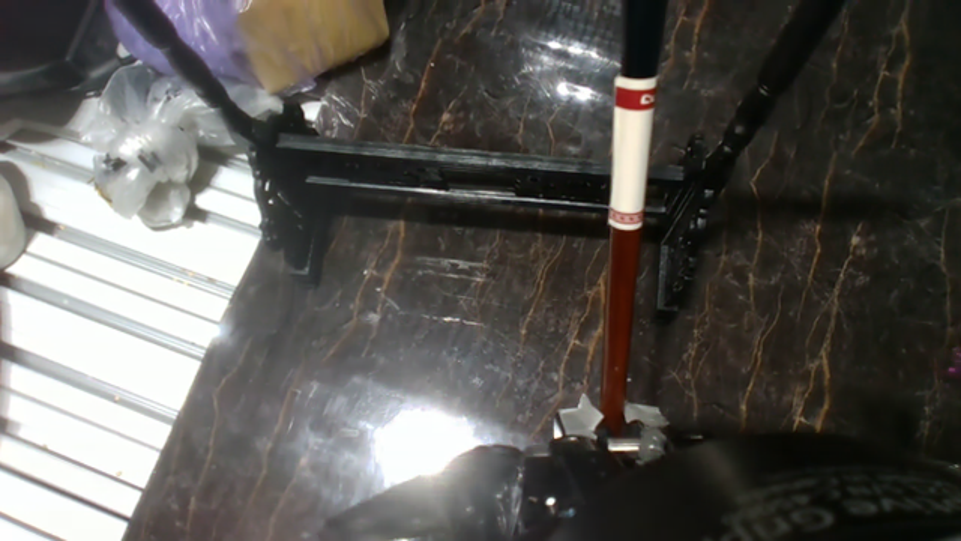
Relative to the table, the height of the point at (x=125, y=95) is 3.9 cm.
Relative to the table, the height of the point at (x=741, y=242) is 0.0 cm.
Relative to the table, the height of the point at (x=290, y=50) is 5.3 cm.
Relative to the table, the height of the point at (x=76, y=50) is 4.2 cm.
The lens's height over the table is 44.8 cm.
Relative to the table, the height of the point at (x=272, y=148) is 11.9 cm.
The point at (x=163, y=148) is 5.4 cm above the table.
